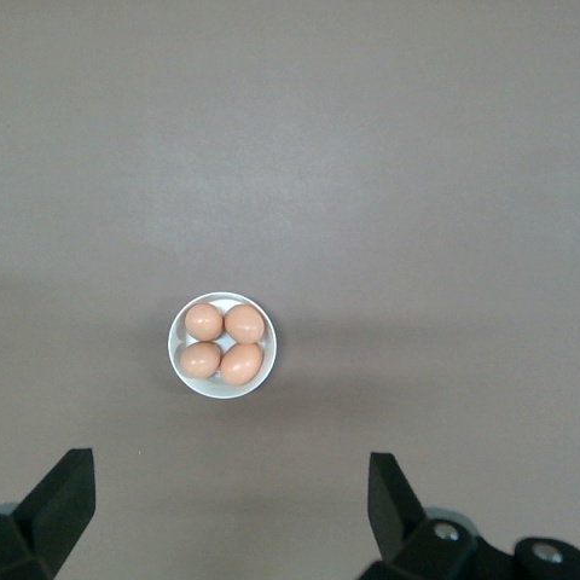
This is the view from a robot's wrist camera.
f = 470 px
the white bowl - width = 121 mm
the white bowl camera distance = 534 mm
